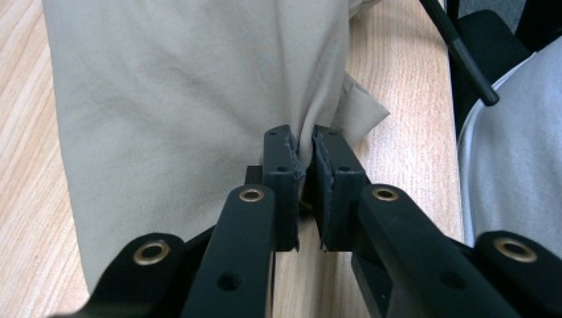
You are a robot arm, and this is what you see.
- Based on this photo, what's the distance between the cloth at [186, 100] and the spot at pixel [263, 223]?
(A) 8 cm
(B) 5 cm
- A
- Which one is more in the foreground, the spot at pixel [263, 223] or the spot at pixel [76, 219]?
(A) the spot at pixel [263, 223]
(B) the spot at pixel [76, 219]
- A
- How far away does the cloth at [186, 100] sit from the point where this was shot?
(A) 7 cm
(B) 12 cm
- B
